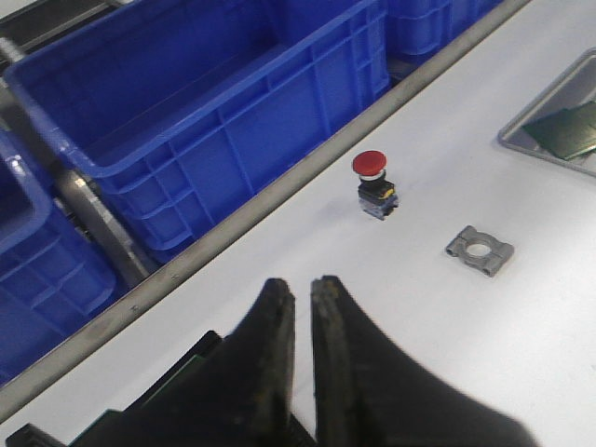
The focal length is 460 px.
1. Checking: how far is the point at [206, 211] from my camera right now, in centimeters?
53.8
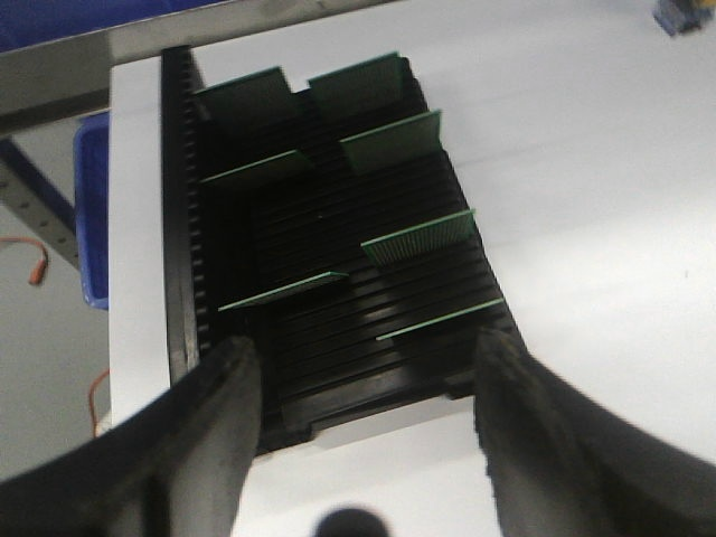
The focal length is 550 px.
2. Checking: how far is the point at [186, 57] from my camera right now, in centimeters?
36.5
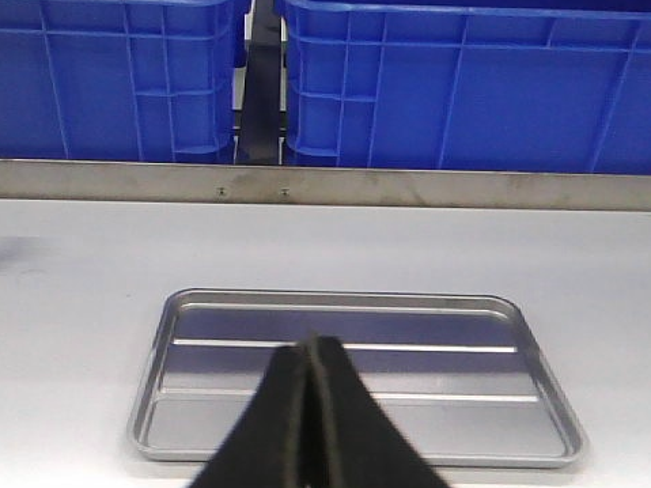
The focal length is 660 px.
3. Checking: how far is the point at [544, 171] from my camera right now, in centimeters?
57.7
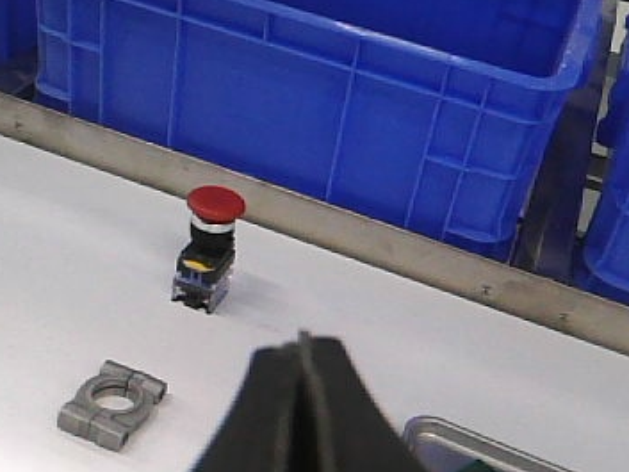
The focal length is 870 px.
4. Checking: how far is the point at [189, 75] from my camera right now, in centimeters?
65.2
